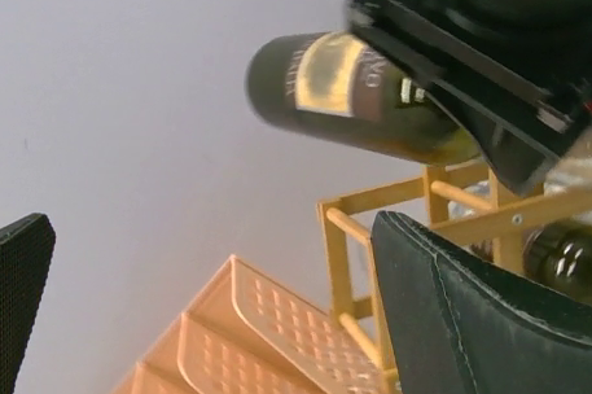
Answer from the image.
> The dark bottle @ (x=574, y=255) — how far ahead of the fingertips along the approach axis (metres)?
0.127 m.
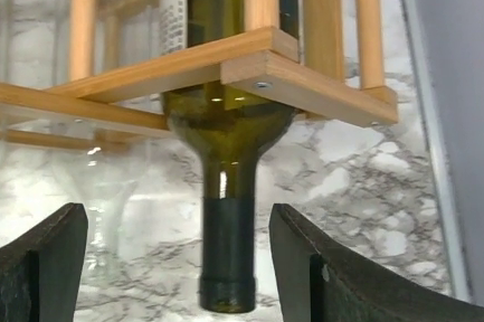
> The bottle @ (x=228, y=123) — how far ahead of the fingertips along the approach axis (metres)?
0.079 m.
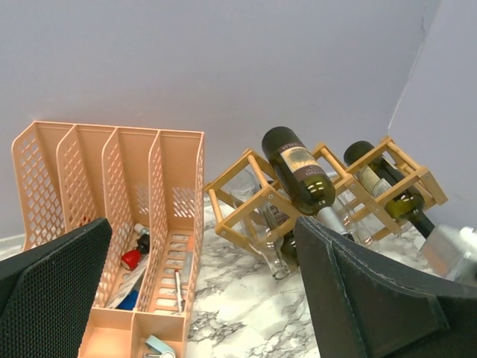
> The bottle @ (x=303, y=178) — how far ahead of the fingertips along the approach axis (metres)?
0.264 m.
